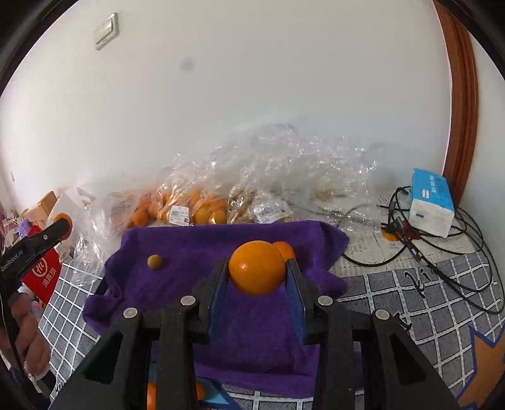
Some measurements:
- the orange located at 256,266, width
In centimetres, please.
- ~3.2cm.
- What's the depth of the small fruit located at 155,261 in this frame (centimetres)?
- ~27.3cm.
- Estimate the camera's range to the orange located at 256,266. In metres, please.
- ~0.103m.
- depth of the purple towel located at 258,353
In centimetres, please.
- ~16.5cm.
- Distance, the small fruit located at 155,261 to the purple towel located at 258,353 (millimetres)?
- ~209mm.
